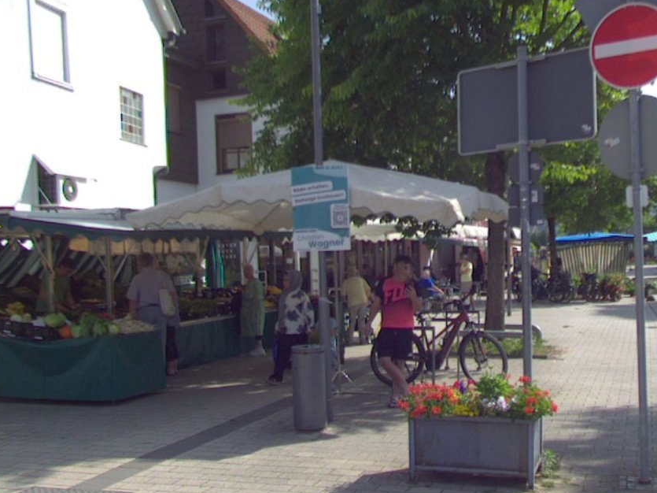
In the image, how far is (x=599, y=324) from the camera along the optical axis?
18.6 meters

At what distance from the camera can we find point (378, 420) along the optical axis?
26.2 feet

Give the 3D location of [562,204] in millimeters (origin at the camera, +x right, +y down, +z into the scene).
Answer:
(8349, -1476, 27461)

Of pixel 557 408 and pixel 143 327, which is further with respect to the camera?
pixel 143 327

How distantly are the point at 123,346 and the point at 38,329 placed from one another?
105cm

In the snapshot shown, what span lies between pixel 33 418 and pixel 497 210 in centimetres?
566

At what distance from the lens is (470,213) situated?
317 inches

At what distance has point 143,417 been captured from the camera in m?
8.65

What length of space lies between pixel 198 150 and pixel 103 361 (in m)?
14.9

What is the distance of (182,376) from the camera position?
1186 cm

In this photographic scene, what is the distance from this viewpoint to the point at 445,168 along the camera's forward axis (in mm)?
12843

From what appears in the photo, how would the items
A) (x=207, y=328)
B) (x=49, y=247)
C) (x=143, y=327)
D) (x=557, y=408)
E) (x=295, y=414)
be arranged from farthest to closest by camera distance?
(x=207, y=328) > (x=49, y=247) > (x=143, y=327) > (x=295, y=414) > (x=557, y=408)

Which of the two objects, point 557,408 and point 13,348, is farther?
point 13,348

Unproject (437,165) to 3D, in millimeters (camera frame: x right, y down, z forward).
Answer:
(1819, -1301, 13077)

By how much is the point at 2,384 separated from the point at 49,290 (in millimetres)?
2211

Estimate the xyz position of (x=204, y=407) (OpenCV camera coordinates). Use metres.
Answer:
(-1.41, 1.81, 9.14)

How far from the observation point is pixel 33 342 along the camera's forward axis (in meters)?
9.63

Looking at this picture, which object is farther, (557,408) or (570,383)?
(570,383)

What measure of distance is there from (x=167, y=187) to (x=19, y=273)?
28.7 feet

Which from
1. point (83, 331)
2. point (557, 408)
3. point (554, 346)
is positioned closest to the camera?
point (557, 408)

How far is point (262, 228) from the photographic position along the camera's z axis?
1188 cm

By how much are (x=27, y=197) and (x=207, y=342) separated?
4.93 metres

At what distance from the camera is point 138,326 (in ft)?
32.7
